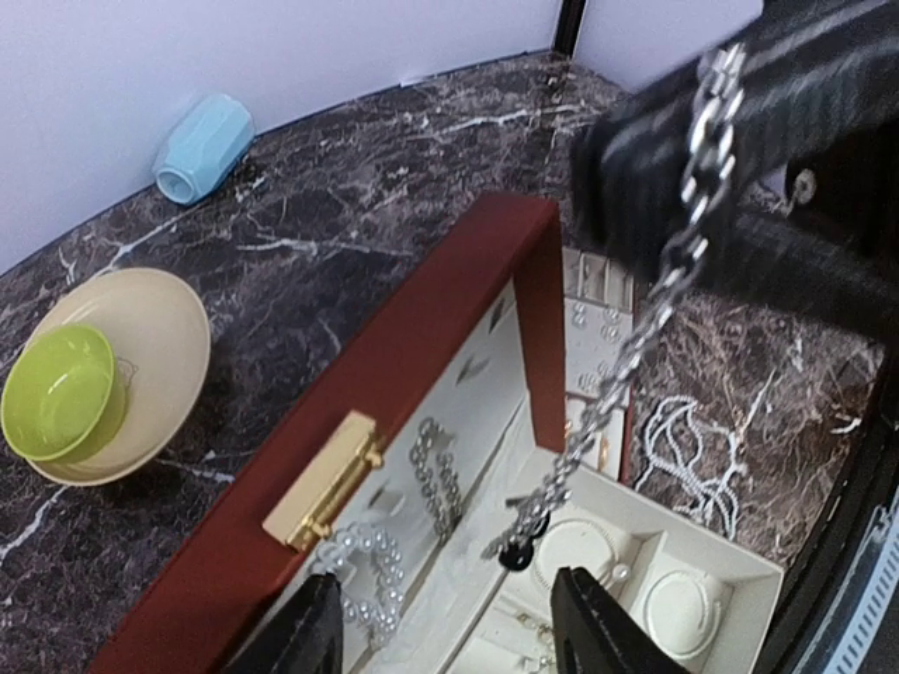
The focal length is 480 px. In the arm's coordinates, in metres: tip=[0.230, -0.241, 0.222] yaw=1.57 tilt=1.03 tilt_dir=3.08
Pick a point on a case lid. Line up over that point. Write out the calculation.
Case lid: pixel (226, 575)
Where the gripper would land: (423, 613)
Error right in the picture: about -0.047 m
Error up in the picture: about 0.000 m
Picture right, in the arm's axes = (cos(yaw), sin(yaw)) = (cos(1.57), sin(1.57)) = (0.001, 1.000)
Picture up, in the arm's axes = (-sin(yaw), cos(yaw)) = (-1.000, 0.001)
Move = error right * picture right + error up * picture up = -0.047 * (0.001, 1.000) + 0.000 * (-1.000, 0.001) = (0.000, -0.047) m
Goal = tip + move = (0.230, -0.241) + (0.000, -0.047) = (0.230, -0.288) m
Distance to move = sqrt(0.000^2 + (-0.047)^2) = 0.047 m
Lined up already (within 0.02 m)? 0.047 >= 0.02, so no
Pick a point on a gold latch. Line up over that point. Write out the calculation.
Gold latch: pixel (304, 513)
Where the gripper would land: (423, 613)
Error right in the picture: about -0.030 m
Error up in the picture: about 0.014 m
Picture right, in the arm's axes = (cos(yaw), sin(yaw)) = (cos(1.57), sin(1.57)) = (0.001, 1.000)
Picture up, in the arm's axes = (-sin(yaw), cos(yaw)) = (-1.000, 0.001)
Move = error right * picture right + error up * picture up = -0.030 * (0.001, 1.000) + 0.014 * (-1.000, 0.001) = (-0.014, -0.030) m
Goal = tip + move = (0.230, -0.241) + (-0.014, -0.030) = (0.216, -0.271) m
Distance to move = sqrt((-0.014)^2 + (-0.030)^2) = 0.033 m
Lined up already (within 0.02 m)? 0.033 >= 0.02, so no
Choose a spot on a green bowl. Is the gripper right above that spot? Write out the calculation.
Green bowl: pixel (63, 393)
Where the gripper would land: (423, 613)
Error right in the picture: about -0.290 m
Error up in the picture: about 0.132 m
Picture right, in the arm's axes = (cos(yaw), sin(yaw)) = (cos(1.57), sin(1.57)) = (0.001, 1.000)
Picture up, in the arm's axes = (-sin(yaw), cos(yaw)) = (-1.000, 0.001)
Move = error right * picture right + error up * picture up = -0.290 * (0.001, 1.000) + 0.132 * (-1.000, 0.001) = (-0.132, -0.290) m
Goal = tip + move = (0.230, -0.241) + (-0.132, -0.290) = (0.098, -0.531) m
Distance to move = sqrt((-0.132)^2 + (-0.290)^2) = 0.319 m
Lined up (within 0.02 m)? 0.319 >= 0.02, so no
